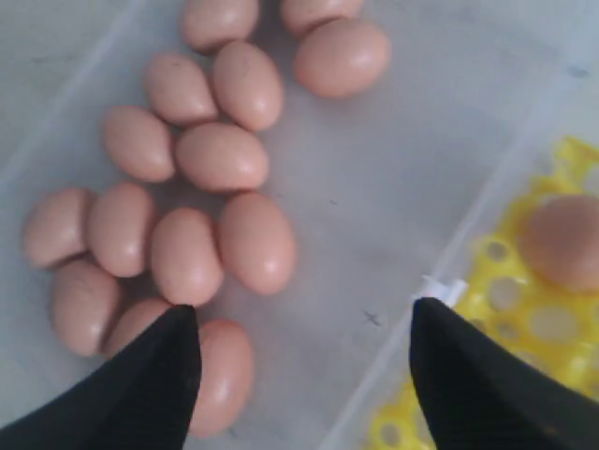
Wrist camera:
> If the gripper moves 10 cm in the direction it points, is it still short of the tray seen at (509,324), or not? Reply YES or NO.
NO
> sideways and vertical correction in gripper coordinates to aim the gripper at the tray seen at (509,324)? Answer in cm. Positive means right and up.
9.8, -5.4
